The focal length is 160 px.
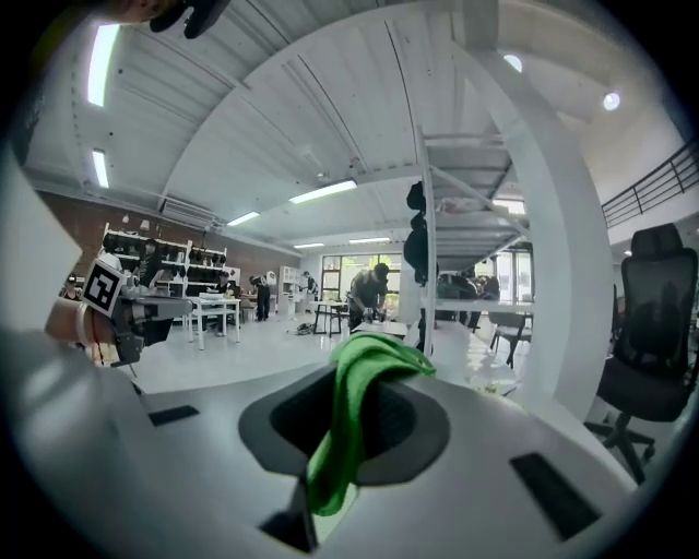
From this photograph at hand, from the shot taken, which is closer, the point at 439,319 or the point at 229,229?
the point at 439,319

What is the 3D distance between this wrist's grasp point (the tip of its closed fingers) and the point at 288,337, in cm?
357.6

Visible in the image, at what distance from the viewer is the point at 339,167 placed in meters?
2.216

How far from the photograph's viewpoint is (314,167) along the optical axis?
220.4 centimetres

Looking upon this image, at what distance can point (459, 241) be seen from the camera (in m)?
1.035

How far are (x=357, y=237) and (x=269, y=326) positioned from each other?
3.405 metres

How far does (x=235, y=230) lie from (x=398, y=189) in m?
4.436

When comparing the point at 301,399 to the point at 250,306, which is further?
the point at 250,306

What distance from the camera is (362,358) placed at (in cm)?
9.3

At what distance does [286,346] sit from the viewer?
8.951ft

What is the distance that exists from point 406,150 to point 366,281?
73.24 inches

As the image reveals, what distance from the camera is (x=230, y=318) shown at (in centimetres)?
342.6

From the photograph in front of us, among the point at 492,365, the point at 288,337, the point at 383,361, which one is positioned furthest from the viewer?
the point at 288,337

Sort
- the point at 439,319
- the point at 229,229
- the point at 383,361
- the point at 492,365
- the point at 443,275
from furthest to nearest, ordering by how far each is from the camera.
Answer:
the point at 229,229 > the point at 439,319 > the point at 443,275 > the point at 492,365 > the point at 383,361

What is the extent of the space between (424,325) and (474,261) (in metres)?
1.325

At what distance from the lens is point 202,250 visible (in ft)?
10.513

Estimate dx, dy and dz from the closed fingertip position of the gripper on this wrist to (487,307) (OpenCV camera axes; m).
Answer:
(0.583, 0.055, 0.480)

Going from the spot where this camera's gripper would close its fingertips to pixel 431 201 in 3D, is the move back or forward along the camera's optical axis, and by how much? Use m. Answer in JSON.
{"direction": "forward", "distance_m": 0.555}

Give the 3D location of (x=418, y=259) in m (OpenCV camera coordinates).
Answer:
(0.298, -0.103, 0.712)

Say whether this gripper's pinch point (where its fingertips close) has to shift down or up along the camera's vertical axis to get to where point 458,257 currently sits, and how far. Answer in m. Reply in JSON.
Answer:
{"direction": "up", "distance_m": 0.296}

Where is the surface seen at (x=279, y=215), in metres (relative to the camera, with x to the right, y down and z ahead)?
(-1.844, -1.658, 3.736)

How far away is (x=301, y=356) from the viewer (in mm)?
2416

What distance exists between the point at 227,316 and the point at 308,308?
2.430 metres

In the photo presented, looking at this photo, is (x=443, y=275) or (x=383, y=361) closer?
(x=383, y=361)

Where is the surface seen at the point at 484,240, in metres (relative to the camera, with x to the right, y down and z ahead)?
(0.904, -0.285, 0.941)

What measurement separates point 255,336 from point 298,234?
10.458ft

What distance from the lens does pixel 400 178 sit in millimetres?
2123
